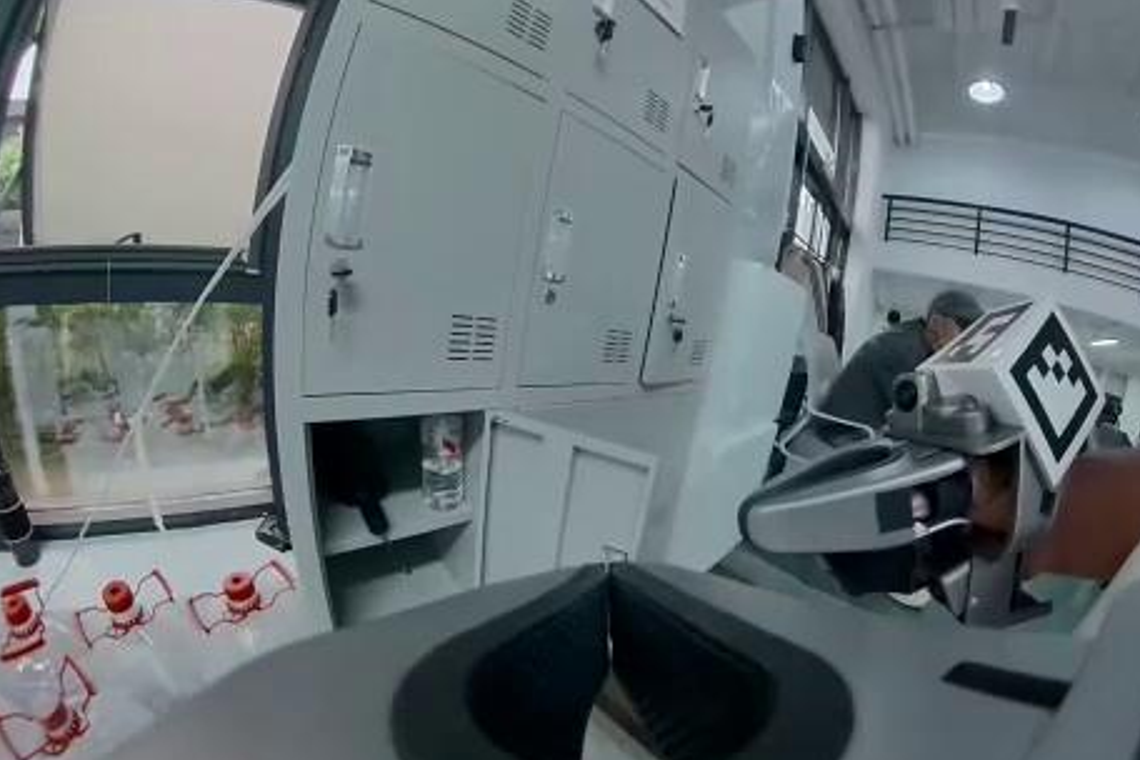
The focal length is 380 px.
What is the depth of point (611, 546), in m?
0.516
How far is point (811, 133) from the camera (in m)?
2.976
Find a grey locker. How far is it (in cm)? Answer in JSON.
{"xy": [601, 238], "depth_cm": 61.4}
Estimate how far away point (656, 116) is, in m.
0.618
